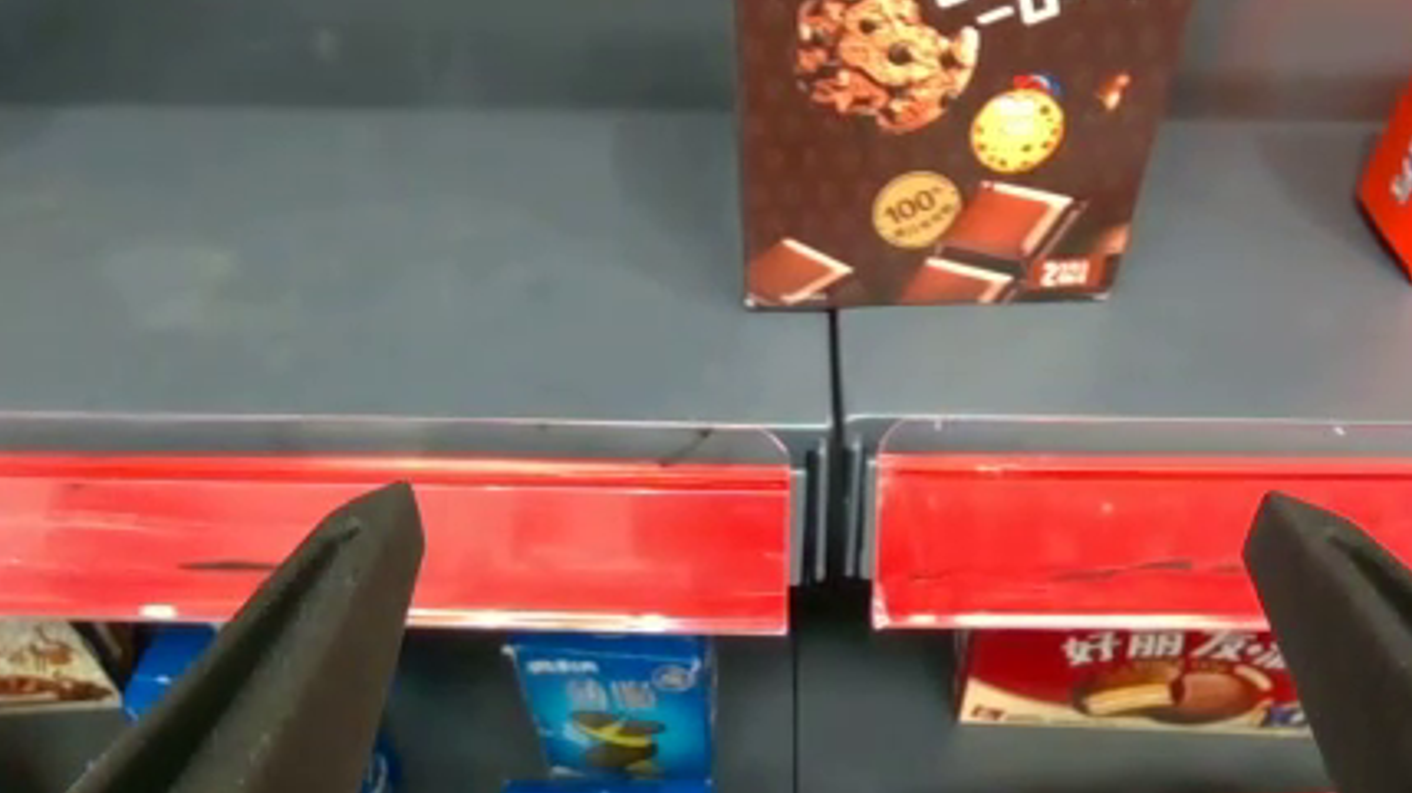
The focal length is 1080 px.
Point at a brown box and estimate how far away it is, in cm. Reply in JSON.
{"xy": [949, 80], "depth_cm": 21.9}
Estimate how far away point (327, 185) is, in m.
0.31
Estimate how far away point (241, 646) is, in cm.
9.3
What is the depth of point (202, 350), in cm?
26.2
